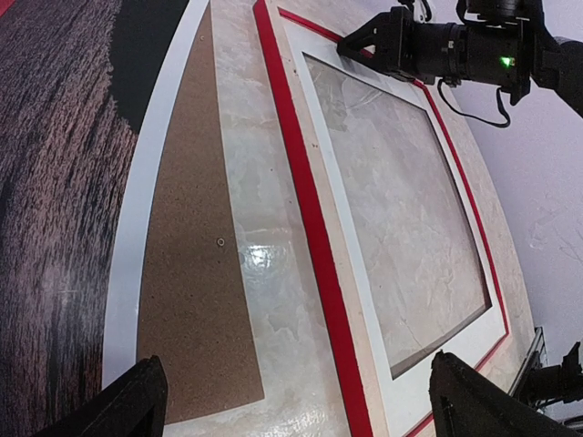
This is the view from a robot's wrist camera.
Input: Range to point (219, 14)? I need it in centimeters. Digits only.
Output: 25.4
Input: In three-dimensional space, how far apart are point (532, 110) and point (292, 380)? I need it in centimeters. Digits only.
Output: 75.5
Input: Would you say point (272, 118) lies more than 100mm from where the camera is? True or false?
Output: True.
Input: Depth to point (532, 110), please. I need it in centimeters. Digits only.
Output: 56.4
